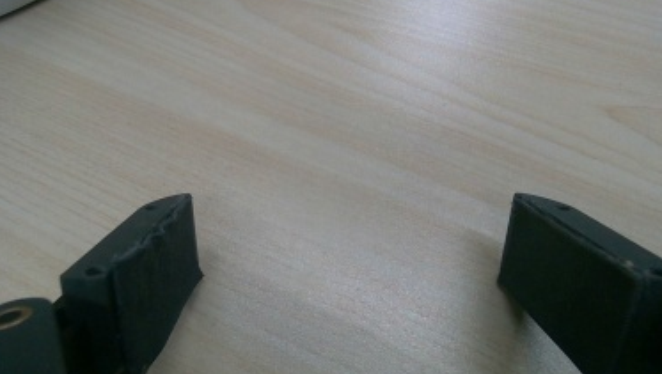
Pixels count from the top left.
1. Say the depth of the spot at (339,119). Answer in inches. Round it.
Somewhere near 5 inches.
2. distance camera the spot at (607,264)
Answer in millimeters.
It's roughly 63 millimeters from the lens.
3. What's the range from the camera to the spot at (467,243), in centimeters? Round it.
Roughly 11 centimeters.
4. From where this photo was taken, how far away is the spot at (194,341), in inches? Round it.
It's 4 inches away.
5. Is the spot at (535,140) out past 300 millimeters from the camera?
nope
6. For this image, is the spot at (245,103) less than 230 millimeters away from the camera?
yep
